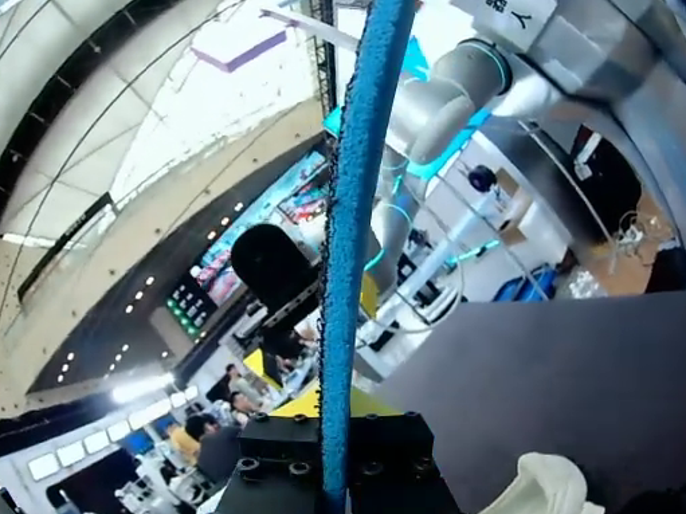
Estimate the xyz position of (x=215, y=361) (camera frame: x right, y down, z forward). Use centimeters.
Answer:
(-320.4, 258.7, 626.6)

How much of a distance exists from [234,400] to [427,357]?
3.127m

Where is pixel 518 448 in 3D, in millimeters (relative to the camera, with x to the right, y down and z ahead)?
(245, 256, 266)

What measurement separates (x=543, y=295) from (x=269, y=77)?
5.761 m

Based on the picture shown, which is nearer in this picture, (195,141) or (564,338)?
(564,338)

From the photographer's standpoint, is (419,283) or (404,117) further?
(419,283)

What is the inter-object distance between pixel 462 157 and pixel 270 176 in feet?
15.624

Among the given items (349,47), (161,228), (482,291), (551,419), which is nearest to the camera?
(551,419)

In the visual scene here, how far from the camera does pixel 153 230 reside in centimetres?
514.4

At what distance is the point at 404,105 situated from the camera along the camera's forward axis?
352 millimetres

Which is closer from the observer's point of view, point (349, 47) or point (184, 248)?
point (349, 47)

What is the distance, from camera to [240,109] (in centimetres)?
511.2

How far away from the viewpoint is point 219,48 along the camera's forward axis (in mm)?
1646

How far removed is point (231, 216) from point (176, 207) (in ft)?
4.762

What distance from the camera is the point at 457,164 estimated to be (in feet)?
11.173

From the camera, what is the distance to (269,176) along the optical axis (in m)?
6.620

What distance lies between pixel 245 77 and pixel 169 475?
7572 mm

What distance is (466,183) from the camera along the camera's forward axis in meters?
3.492

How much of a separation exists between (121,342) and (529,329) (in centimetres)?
793.4

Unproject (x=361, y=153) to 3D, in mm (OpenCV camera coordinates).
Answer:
(3, -19, 49)

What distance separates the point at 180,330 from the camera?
20.423 ft

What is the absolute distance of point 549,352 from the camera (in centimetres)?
37.7

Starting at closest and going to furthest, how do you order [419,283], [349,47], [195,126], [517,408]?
[517,408], [349,47], [419,283], [195,126]
